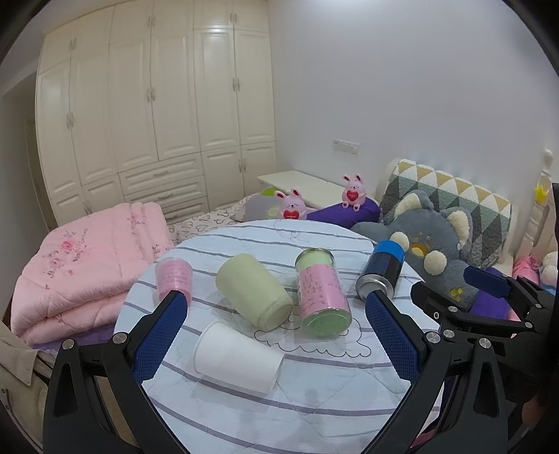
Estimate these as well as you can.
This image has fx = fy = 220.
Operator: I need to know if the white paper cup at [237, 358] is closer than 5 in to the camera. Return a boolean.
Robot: false
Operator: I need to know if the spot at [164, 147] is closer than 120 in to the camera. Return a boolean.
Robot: true
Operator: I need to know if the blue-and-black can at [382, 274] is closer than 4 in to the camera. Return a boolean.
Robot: false
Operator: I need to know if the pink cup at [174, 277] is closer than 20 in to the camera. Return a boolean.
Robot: true
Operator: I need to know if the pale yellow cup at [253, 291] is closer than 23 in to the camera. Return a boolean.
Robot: true
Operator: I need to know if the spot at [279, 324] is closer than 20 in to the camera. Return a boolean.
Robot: true
